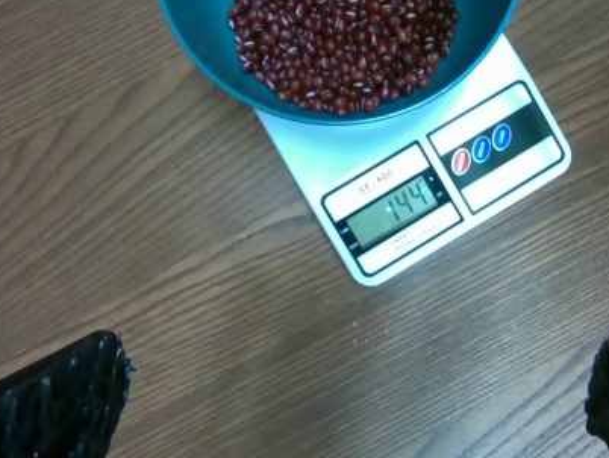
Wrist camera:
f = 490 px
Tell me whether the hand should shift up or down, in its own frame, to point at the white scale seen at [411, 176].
Down.

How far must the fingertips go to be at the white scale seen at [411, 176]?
Roughly 20.3cm.

